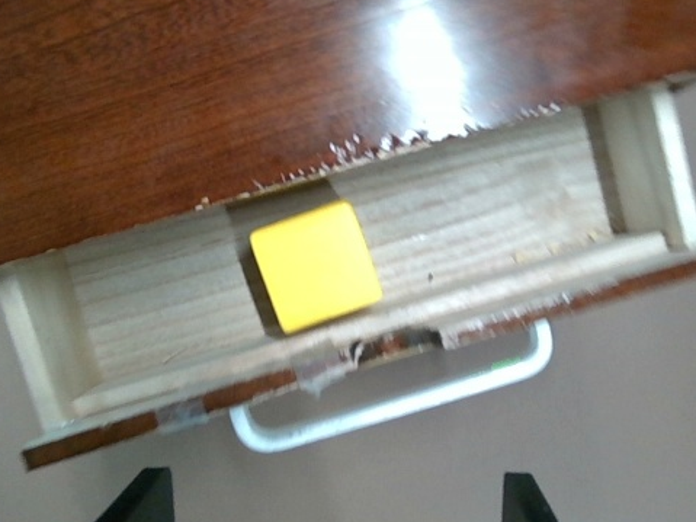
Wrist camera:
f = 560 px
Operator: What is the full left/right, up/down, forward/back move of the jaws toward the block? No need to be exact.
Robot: 1 in left, 2 in up and 4 in forward to get there.
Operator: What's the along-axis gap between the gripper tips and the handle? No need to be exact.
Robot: 5 in more.
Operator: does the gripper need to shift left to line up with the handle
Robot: No
